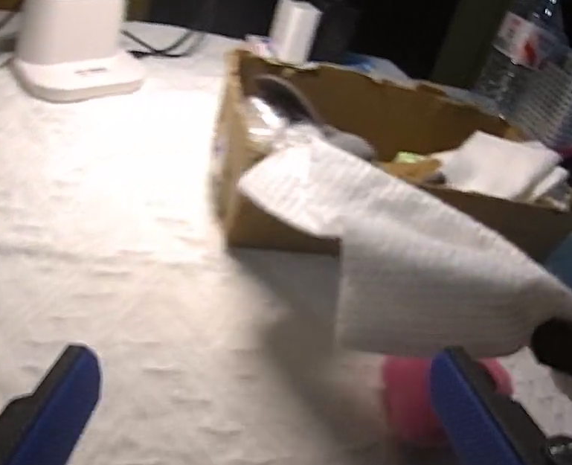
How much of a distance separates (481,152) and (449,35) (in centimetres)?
88.9

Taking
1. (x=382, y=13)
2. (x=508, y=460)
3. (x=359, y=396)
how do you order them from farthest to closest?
(x=382, y=13), (x=359, y=396), (x=508, y=460)

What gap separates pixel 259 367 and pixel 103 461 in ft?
0.272

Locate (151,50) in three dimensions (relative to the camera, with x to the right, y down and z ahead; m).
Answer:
(-0.129, -0.176, 0.403)

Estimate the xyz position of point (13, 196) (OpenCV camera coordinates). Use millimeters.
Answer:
(-152, -20, 221)

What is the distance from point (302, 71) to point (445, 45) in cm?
90.8

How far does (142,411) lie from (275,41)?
0.378 meters

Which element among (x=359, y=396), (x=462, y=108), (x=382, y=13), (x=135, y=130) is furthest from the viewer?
(x=382, y=13)

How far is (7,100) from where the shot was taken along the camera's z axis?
0.284m

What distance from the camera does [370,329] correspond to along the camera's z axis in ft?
0.497

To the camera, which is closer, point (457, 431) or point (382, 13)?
point (457, 431)

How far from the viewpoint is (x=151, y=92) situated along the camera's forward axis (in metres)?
0.353

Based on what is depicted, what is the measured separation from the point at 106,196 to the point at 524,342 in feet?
0.738

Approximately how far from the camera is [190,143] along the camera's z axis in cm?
31.5

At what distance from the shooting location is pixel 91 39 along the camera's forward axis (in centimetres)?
32.9

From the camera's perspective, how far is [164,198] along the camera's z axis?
26.3 centimetres

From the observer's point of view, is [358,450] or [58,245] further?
[58,245]

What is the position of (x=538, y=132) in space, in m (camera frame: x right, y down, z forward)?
(0.360, -0.140, 0.565)

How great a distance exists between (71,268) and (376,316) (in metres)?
0.145

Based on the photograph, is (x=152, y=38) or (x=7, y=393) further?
(x=152, y=38)

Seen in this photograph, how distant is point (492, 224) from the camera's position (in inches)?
10.56

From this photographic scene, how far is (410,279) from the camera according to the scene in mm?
141

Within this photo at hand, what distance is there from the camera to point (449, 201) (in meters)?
0.242
